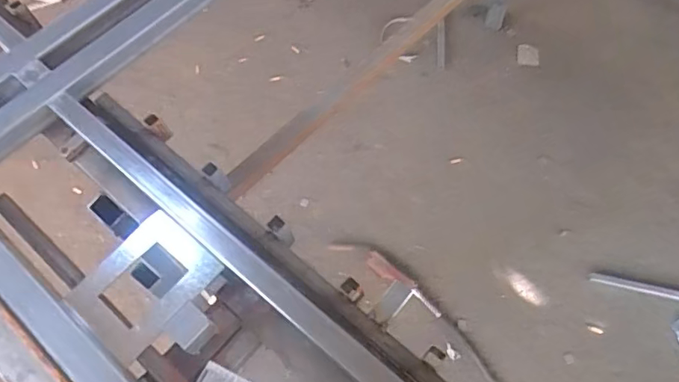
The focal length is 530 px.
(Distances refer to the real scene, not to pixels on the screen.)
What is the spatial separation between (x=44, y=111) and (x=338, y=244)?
855 millimetres

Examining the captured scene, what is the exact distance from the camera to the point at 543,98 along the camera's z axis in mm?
1619

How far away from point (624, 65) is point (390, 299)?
4.746 ft

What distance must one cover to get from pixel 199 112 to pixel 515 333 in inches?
45.30

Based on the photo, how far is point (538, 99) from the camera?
1616 mm

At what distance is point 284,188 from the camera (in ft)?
5.033

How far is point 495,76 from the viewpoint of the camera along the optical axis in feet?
5.465

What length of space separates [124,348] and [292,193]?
0.937 meters

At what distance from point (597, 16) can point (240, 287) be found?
64.77 inches

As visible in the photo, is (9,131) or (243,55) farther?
(243,55)

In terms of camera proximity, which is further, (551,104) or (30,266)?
(551,104)

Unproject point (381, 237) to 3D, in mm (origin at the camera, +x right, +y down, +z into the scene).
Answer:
(115, 126, 1457)

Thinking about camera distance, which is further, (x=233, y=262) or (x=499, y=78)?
(x=499, y=78)

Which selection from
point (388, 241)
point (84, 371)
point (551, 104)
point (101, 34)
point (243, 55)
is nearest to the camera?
point (84, 371)

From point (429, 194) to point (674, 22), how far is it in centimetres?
103.9

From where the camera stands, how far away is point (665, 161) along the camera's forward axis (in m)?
1.525

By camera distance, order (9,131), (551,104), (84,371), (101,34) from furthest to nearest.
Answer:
(551,104) → (101,34) → (9,131) → (84,371)

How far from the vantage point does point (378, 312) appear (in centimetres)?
61.7

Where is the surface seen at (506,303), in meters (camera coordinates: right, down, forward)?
(0.431, 0.290, 1.369)

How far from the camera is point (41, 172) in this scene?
1.618 m

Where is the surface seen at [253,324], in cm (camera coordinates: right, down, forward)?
(-10.0, 15.5, 63.2)

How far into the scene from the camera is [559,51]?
1706 mm

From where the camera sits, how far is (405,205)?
1498 mm
